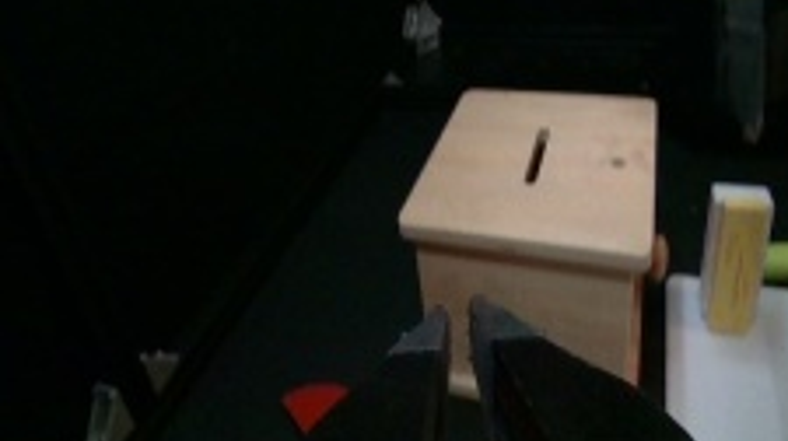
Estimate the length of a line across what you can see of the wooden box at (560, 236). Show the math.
Actual size: about 13.4 cm
Edges: (416, 247), (653, 230)
Size in pixels = sqrt((653 - 416)^2 + (247 - 230)^2) = 238 px
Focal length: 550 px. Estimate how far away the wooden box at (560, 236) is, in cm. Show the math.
Depth = focal length * actual size / size in pixels = 550 * 13.4 / 238 = 31.0 cm
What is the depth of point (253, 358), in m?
0.42
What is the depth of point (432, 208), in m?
0.33
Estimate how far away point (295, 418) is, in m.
0.37
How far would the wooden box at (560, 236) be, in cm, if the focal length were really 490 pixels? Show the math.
Depth = focal length * actual size / size in pixels = 490 * 13.4 / 238 = 27.6 cm
